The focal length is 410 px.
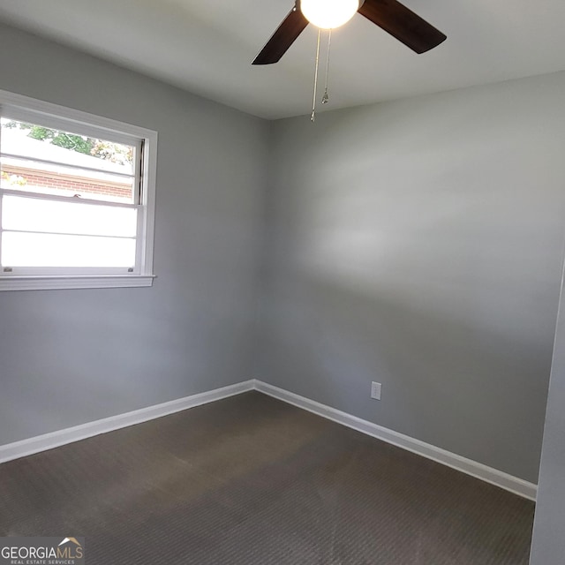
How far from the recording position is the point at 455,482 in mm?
2604

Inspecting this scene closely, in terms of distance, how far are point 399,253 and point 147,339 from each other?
1.99 meters

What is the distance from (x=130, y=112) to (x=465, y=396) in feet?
9.80

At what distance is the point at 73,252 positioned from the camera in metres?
2.76

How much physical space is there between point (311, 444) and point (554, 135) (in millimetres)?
2503

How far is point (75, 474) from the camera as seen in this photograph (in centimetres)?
241

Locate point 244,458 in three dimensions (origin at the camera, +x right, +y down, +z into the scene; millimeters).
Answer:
(-253, 1162, 2729)

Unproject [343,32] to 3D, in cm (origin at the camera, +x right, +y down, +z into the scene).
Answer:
(31, -128, 211)

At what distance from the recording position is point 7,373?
8.20ft

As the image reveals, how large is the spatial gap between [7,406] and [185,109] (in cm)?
237

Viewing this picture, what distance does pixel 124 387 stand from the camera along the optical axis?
3.06 m

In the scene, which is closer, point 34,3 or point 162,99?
point 34,3

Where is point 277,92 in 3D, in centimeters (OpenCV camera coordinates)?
(-4, -141, 306)

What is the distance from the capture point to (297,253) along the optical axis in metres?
3.65

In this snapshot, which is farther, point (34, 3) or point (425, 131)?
point (425, 131)

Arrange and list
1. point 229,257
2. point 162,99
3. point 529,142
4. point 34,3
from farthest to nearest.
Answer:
1. point 229,257
2. point 162,99
3. point 529,142
4. point 34,3

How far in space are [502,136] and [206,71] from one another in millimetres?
1944

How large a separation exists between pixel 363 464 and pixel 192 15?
2.80m

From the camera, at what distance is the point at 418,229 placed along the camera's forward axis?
2.92m

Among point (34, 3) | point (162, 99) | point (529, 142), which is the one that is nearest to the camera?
point (34, 3)

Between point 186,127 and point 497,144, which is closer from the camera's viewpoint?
point 497,144

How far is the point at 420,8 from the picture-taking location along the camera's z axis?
72.8 inches

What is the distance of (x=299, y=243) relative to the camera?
143 inches
